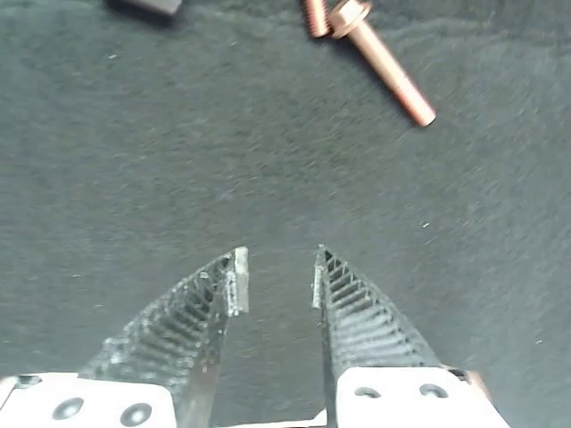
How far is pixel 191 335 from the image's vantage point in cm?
8.9

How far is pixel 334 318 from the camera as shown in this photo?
9.8cm

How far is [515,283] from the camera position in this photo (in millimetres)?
234

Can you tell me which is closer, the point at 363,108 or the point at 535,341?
the point at 363,108

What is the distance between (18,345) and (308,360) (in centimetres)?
16.5

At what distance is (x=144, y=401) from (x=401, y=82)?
170 mm

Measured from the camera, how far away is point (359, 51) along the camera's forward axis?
188mm

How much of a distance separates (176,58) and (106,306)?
0.444 feet

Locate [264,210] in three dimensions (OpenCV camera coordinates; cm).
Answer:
(-0.7, 0.1, 21.1)

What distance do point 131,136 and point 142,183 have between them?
23mm

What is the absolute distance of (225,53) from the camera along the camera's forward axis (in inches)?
7.34

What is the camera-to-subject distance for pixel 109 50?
183mm

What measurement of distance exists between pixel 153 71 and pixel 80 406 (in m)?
0.155

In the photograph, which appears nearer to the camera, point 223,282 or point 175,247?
point 223,282

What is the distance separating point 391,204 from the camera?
0.212 m

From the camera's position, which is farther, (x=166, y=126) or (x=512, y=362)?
(x=512, y=362)

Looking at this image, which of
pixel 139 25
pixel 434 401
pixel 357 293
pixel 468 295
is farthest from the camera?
pixel 468 295

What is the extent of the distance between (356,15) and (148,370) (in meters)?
0.157

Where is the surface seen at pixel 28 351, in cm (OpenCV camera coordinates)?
(-14.1, 8.1, 22.9)

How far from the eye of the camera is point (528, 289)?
0.774 ft

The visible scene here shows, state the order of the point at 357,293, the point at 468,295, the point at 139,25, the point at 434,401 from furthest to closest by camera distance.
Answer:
the point at 468,295
the point at 139,25
the point at 357,293
the point at 434,401

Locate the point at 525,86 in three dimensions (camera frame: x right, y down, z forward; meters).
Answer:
(0.119, -0.058, 0.195)

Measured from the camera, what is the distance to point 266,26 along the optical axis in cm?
18.4
